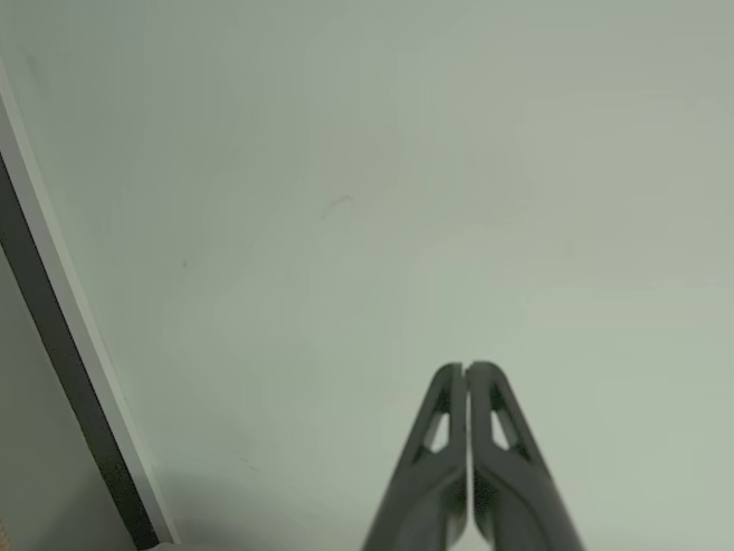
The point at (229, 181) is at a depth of 0.590m.
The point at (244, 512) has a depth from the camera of 0.813m.
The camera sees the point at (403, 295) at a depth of 0.612m.
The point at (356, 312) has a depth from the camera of 0.631m.
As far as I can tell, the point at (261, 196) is 0.590m from the camera.
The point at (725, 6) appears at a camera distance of 0.442m.
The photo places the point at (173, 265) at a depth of 0.645m.
